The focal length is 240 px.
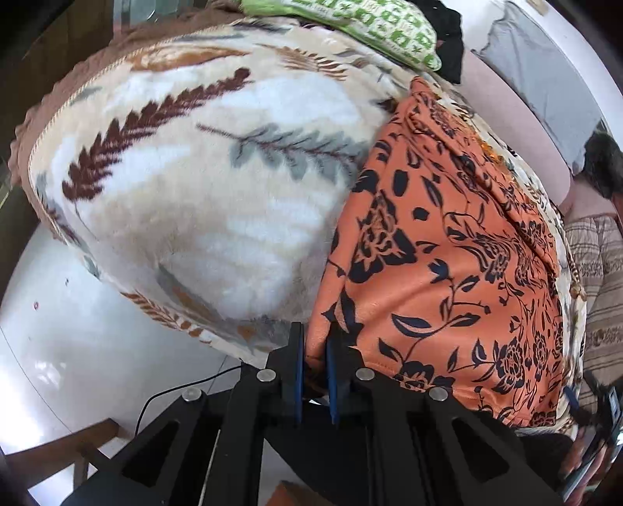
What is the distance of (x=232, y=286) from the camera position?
149mm

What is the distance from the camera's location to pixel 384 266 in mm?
151

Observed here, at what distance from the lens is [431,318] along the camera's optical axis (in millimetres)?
143

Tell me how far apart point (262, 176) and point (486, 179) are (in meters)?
0.299

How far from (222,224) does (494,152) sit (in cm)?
60.4

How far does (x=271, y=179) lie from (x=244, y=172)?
0.020m

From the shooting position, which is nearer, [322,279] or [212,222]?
[322,279]

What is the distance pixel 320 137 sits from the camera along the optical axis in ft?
0.611

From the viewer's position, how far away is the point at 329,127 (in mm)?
194

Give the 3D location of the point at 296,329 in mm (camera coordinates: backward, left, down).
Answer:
(-110, 6, 30)

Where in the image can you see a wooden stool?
(58,447)

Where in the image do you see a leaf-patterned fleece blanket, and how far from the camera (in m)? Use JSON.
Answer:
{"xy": [203, 187], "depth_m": 0.147}

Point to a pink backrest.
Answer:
(513, 129)

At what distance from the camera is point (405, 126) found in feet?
0.745

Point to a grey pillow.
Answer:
(545, 78)

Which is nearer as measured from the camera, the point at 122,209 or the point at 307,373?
the point at 307,373

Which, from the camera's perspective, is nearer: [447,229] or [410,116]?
[447,229]

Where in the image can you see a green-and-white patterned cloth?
[373,27]

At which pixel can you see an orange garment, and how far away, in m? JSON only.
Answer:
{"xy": [447, 249], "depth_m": 0.173}

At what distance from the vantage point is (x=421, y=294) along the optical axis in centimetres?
14.7

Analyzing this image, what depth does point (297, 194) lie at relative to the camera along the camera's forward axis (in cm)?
16.1

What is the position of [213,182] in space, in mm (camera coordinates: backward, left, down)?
(-149, 67, -59)

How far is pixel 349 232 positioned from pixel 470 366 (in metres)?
0.138
